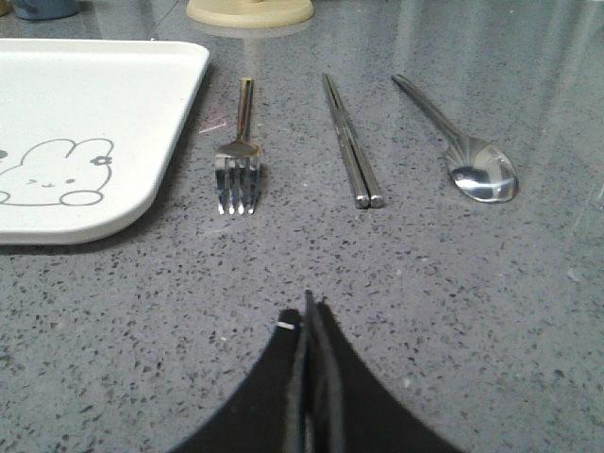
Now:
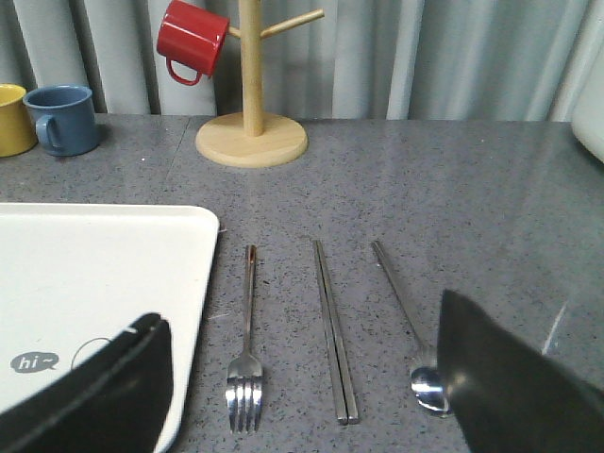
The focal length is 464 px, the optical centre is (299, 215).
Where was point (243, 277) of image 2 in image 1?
[237, 100]
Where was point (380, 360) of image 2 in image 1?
[408, 160]
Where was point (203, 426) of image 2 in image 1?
[185, 209]
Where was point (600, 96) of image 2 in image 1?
out of view
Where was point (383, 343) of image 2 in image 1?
[410, 148]
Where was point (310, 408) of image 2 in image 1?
[321, 196]
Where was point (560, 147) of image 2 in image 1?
[600, 15]
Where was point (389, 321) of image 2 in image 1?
[416, 131]
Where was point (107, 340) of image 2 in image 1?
[69, 141]
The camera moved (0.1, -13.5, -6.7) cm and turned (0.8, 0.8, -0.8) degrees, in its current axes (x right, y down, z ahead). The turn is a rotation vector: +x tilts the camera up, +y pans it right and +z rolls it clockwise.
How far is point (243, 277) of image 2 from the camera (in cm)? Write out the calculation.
In image 1: (237, 100)
Lens distortion: small
Without the rotation = (237, 100) rotated by (-0.8, -0.8, 0.8) degrees = (232, 106)
Disparity in y = 106 - 277 = -171 px
Pixels from centre = 106 - 215 = -109 px
Depth = (focal length * move down - pixels from centre * move ahead) / disparity = (464 * (-13.5) - (-109) * (-6.7)) / (-171) = (-6264 - 730.3) / (-171) = -6994.3 / (-171) = 40.9 cm
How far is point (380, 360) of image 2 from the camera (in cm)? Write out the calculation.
In image 1: (408, 160)
Lens distortion: small
Without the rotation = (408, 160) rotated by (-0.8, -0.8, 0.8) degrees = (402, 168)
Disparity in y = 168 - 360 = -192 px
Pixels from centre = 168 - 215 = -47 px
Depth = (focal length * move down - pixels from centre * move ahead) / disparity = (464 * (-13.5) - (-47) * (-6.7)) / (-192) = (-6264 - 314.9) / (-192) = -6578.9 / (-192) = 34.3 cm
